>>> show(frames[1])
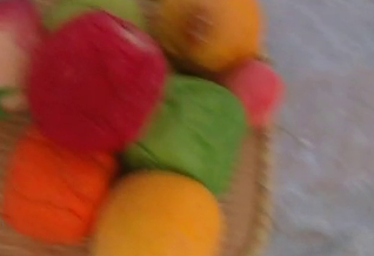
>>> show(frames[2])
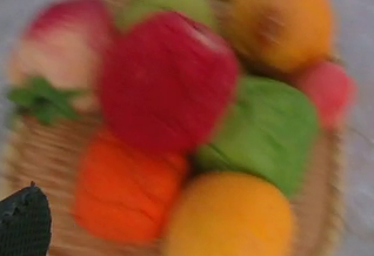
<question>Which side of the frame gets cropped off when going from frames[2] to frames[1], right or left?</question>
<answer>left</answer>
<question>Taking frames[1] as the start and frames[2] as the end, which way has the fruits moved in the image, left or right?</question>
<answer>right</answer>
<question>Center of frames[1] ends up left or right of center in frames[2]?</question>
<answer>right</answer>
